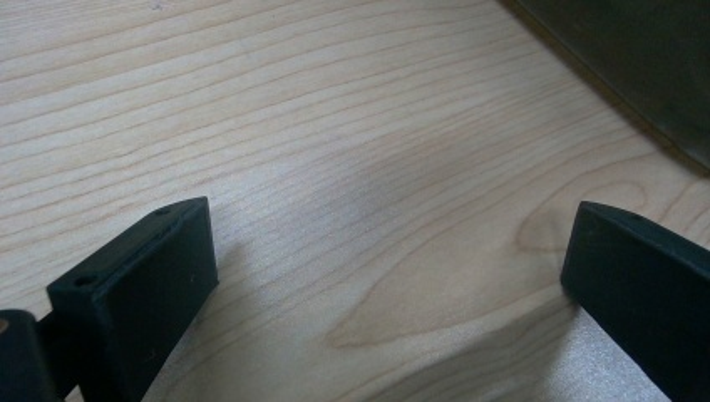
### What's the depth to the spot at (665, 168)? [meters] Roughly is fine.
The camera is 0.12 m from the spot at (665, 168).

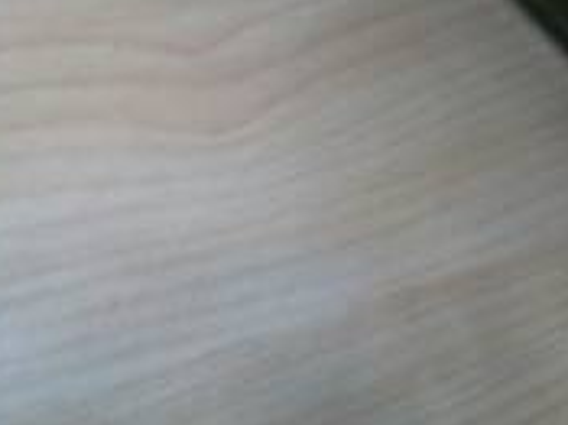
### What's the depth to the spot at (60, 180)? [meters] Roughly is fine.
The camera is 0.14 m from the spot at (60, 180).

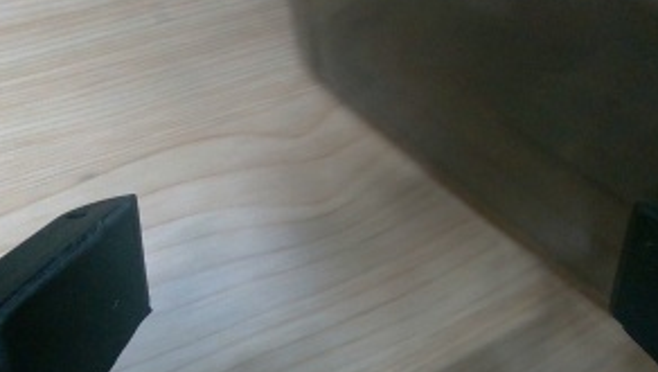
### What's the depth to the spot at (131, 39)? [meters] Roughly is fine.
The camera is 0.18 m from the spot at (131, 39).

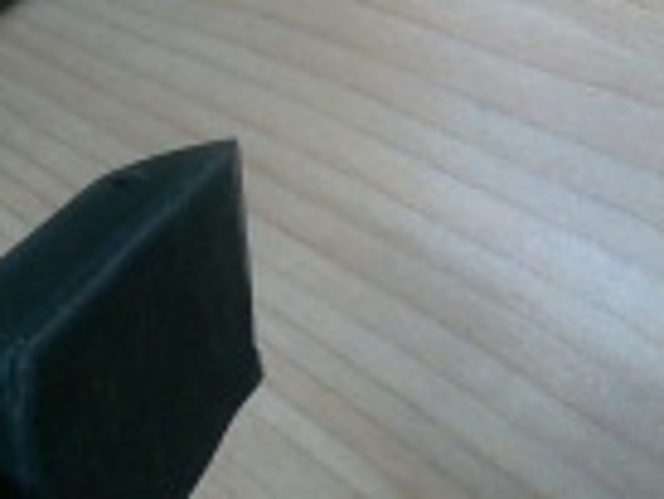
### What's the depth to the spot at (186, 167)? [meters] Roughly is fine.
The camera is 0.09 m from the spot at (186, 167).

